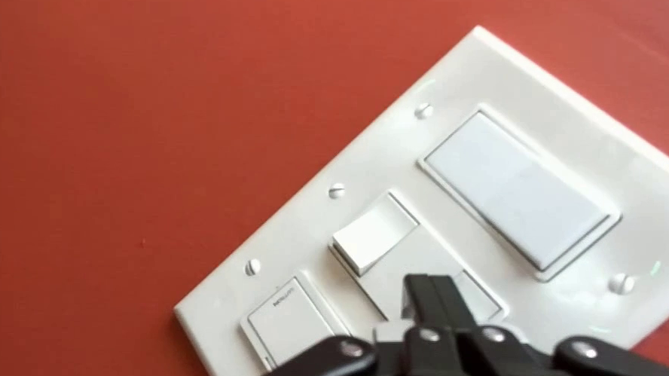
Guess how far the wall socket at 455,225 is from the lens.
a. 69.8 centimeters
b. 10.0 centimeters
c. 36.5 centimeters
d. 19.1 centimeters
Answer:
d
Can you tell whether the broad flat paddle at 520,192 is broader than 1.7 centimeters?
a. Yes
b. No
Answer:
a
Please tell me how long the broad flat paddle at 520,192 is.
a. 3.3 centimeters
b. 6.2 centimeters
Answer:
b
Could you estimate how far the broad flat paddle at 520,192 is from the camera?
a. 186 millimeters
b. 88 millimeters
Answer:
a
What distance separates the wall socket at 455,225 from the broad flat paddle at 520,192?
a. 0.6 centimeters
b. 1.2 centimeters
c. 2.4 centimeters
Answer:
c
